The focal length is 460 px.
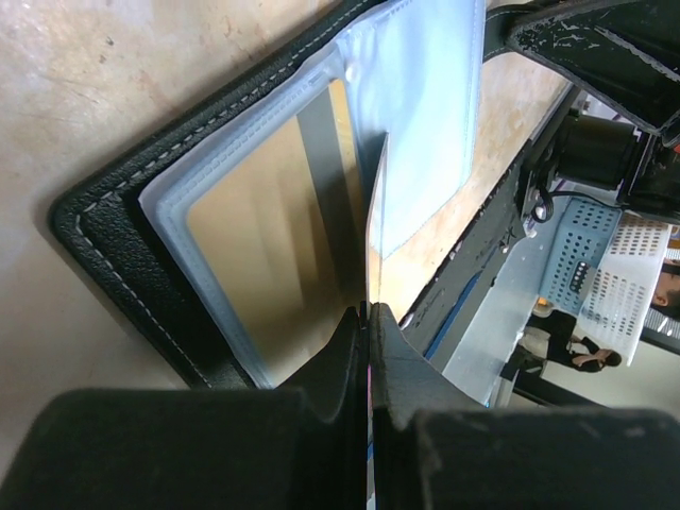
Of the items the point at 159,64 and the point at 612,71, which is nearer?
the point at 159,64

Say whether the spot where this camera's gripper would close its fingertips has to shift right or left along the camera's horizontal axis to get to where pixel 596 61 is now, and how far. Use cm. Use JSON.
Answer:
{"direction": "right", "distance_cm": 10.2}

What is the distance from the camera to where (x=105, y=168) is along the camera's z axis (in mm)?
80

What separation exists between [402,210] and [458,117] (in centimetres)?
4.3

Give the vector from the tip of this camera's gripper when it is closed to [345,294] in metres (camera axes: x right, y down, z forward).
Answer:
(-0.007, -0.006, 0.009)

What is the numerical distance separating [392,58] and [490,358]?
0.534m

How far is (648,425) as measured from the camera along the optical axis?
31mm

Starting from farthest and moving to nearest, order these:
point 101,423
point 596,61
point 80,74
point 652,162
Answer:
1. point 652,162
2. point 596,61
3. point 80,74
4. point 101,423

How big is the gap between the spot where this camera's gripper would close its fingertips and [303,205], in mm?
47

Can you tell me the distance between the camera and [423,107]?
0.523 ft

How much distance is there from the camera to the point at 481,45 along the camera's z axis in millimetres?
167

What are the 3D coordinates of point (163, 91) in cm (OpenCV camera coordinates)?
(-3.2, -2.9, 8.4)

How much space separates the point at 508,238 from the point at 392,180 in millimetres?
256

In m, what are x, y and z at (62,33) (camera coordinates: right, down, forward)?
(-0.040, -0.032, 0.068)

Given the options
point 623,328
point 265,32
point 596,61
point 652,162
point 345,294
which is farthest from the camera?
point 623,328

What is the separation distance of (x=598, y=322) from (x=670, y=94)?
2.415ft

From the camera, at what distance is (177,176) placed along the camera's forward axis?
3.38 inches

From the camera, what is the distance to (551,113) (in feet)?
1.318

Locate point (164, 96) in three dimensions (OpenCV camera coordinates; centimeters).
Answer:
(-3.2, -2.9, 8.5)

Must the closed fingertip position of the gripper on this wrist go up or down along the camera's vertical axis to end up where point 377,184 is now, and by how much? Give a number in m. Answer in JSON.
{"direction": "up", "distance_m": 0.043}

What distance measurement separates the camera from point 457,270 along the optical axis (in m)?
0.306

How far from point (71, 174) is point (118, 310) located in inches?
1.16

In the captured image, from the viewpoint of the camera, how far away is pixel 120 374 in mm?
100

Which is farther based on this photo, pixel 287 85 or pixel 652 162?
pixel 652 162

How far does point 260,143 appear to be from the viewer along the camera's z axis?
0.099m

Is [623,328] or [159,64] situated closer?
[159,64]

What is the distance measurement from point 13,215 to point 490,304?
16.76 inches
